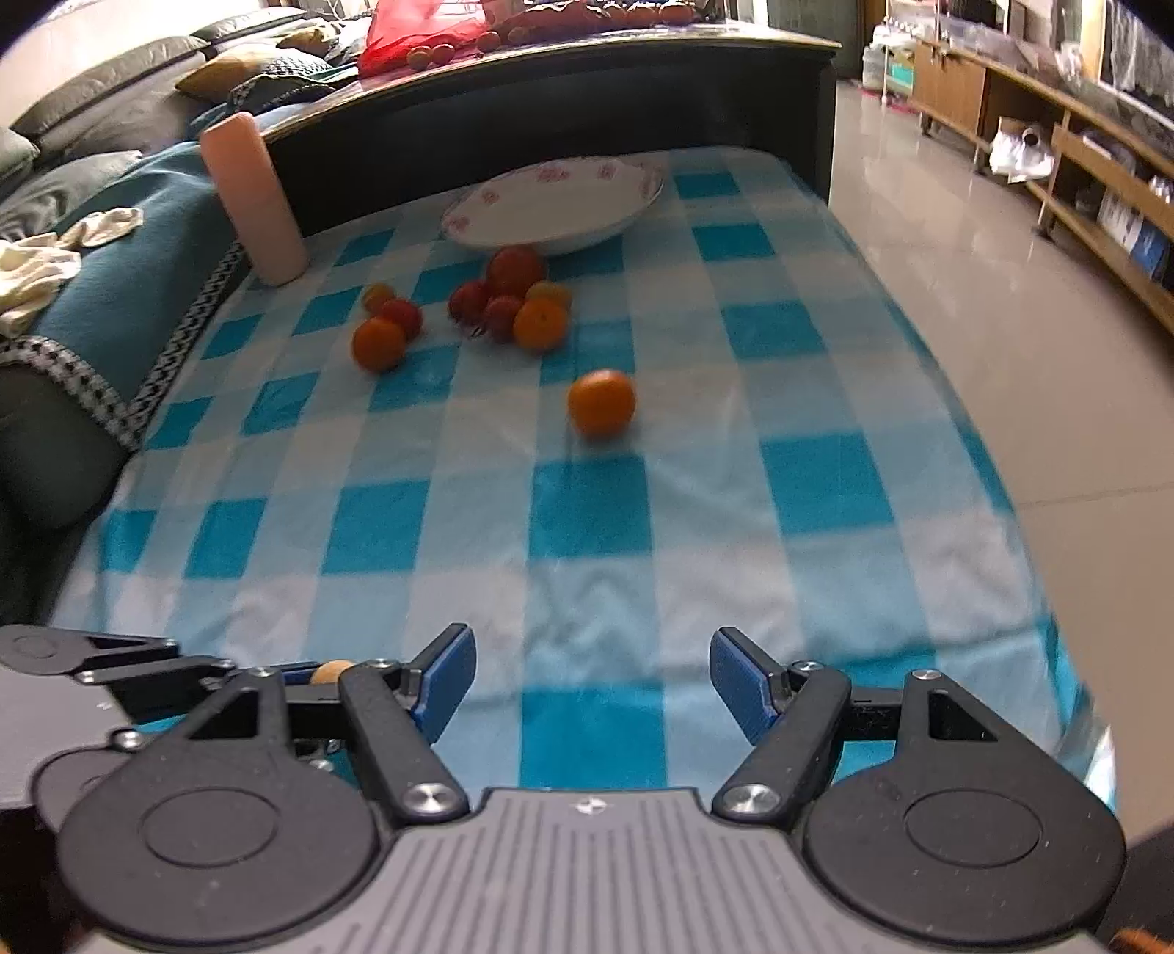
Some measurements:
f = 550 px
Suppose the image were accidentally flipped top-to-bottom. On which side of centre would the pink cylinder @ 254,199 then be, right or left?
left
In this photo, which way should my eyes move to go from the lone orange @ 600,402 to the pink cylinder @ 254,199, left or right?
left
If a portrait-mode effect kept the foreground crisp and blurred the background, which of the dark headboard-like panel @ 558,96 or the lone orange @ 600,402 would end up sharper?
the lone orange
